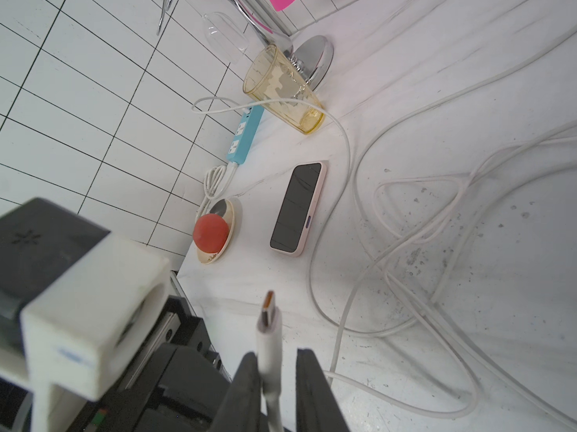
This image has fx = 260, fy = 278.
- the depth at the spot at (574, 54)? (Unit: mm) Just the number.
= 255
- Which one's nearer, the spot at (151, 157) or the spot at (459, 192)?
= spot at (459, 192)
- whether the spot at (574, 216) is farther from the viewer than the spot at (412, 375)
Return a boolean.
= false
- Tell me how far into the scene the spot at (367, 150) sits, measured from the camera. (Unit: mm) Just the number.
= 391
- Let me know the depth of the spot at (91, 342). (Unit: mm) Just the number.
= 63
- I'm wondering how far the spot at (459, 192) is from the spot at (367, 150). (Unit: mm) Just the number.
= 146
